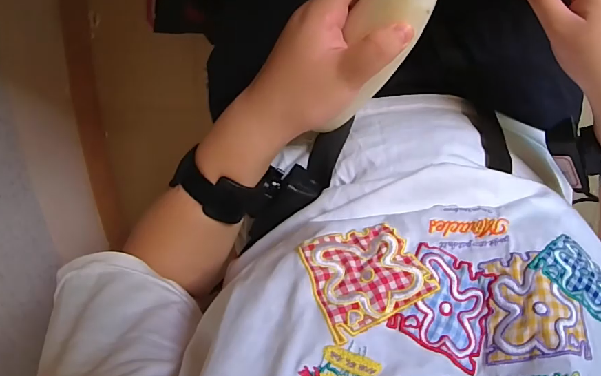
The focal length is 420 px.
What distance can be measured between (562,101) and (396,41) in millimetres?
259

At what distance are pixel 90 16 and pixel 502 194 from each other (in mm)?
1099

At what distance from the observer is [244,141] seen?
0.285 metres

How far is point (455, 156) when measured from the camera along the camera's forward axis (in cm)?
31.8

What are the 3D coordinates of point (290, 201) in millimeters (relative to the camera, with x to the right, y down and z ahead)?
(-8, 11, 336)

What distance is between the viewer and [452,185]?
0.301 meters

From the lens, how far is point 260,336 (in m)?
0.211

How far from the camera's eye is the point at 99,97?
109.4cm

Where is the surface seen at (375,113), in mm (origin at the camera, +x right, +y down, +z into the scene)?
(68, -67, 375)

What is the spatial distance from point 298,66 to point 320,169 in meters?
0.113

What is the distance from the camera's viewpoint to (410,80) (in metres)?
0.388

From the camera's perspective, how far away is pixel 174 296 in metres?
0.303

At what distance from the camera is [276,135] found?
28.1cm

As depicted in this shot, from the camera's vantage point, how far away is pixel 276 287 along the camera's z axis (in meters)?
0.235

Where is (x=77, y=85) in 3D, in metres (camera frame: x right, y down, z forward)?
(-0.597, -0.245, 0.985)
